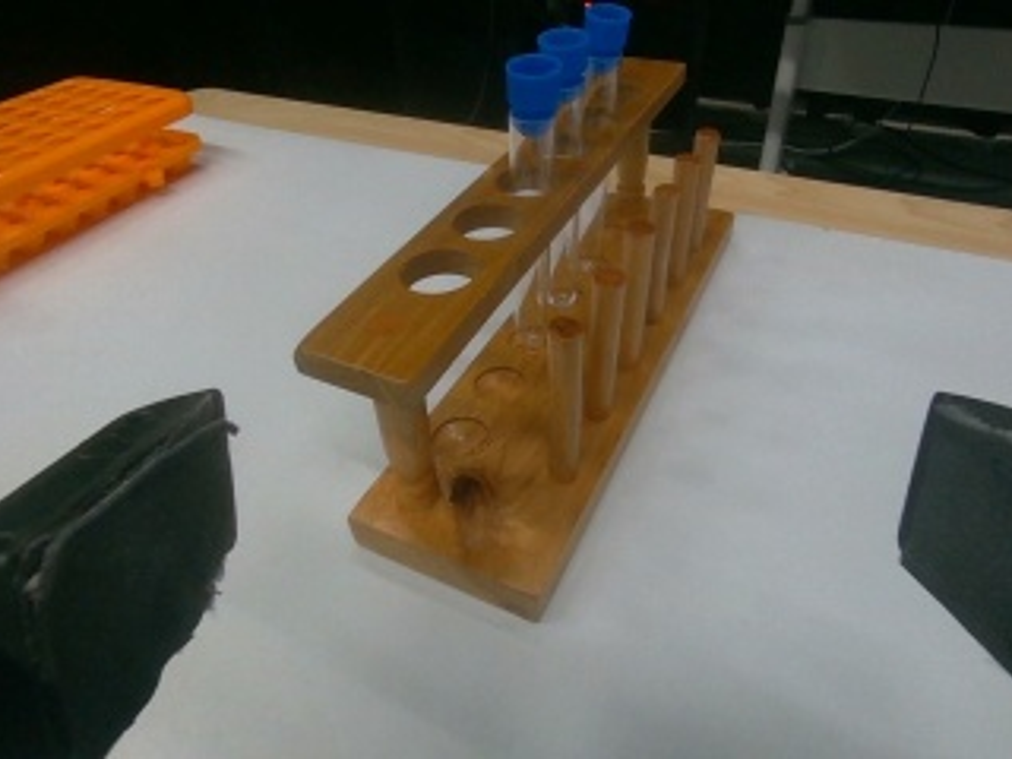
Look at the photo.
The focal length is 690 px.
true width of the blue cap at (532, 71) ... 1.5 centimetres.
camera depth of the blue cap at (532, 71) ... 20.5 centimetres.
